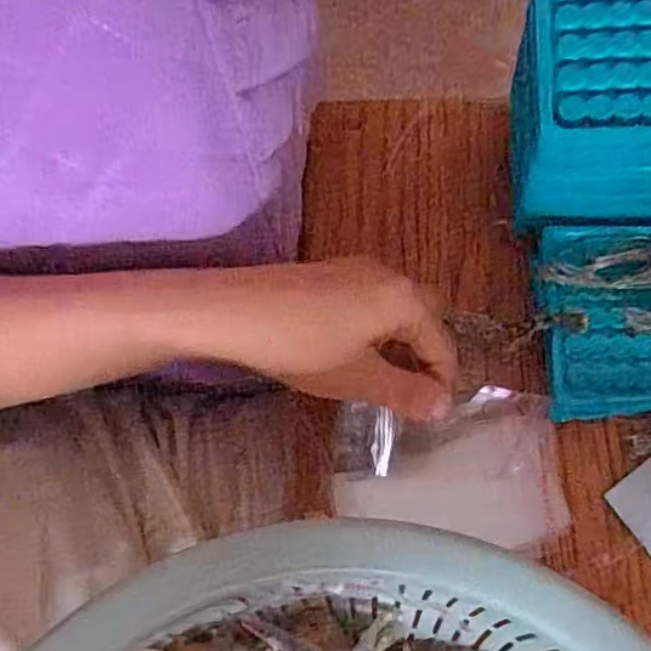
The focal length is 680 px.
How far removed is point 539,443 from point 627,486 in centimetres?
4.7

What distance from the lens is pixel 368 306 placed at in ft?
0.911

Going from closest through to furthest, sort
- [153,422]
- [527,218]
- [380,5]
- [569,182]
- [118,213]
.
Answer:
[118,213]
[569,182]
[527,218]
[153,422]
[380,5]

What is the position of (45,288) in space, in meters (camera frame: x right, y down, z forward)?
(-0.114, -0.014, 0.289)

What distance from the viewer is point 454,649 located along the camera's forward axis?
27.3 cm

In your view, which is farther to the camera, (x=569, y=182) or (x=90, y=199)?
(x=569, y=182)

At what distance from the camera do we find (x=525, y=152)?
31.5 centimetres

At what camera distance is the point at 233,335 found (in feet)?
0.882

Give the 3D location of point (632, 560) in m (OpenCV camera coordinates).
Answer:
(0.150, 0.115, 0.313)

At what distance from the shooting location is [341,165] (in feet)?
1.297

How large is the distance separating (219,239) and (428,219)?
139 mm

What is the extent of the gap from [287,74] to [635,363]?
21.7 cm

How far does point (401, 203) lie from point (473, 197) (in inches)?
1.58

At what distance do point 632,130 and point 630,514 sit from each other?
179 millimetres

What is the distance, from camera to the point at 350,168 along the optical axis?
39.6cm

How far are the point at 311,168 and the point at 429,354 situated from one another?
0.482ft

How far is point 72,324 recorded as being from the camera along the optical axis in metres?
0.277

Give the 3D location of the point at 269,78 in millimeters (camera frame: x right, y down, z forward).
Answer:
(-22, -100, 290)

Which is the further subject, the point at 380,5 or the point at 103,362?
the point at 380,5

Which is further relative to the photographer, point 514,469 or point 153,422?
point 153,422

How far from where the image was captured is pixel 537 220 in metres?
0.355

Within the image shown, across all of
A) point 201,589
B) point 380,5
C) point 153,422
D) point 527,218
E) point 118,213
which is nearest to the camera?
point 201,589

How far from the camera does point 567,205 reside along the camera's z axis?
0.340m
